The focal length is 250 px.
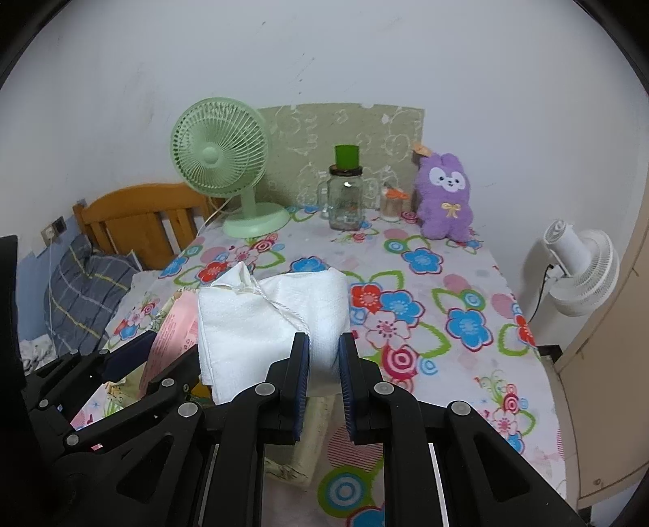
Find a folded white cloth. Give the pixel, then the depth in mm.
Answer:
(268, 320), 124 mm

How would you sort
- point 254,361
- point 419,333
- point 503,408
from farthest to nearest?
point 419,333, point 503,408, point 254,361

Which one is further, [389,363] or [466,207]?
[466,207]

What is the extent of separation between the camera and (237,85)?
48.2 cm

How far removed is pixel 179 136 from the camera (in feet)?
1.24

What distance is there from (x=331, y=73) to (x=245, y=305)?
59.8cm

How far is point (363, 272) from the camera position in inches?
17.03

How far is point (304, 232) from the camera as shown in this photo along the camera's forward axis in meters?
0.56

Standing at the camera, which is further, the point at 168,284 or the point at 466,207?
the point at 466,207

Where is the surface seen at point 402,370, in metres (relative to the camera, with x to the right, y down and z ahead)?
(0.099, 0.113, 0.280)

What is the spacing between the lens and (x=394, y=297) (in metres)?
0.38

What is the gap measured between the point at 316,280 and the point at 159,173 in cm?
83.5

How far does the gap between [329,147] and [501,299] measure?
521mm

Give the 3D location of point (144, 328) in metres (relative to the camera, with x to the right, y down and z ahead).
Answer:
(-0.304, 0.086, 0.342)

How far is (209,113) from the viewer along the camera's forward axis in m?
0.35

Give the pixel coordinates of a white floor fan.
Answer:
(580,268)

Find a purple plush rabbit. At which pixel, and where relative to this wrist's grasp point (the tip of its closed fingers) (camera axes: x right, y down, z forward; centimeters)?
(444,199), offset (26.7, -20.9, 35.2)

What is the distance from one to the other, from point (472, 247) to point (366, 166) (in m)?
0.33

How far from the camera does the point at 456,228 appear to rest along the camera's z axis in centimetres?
48.9

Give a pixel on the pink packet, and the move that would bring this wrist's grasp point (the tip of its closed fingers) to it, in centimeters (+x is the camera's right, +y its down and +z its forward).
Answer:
(175, 324), offset (-10.8, -0.2, 2.7)

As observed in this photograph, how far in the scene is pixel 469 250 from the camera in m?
0.48
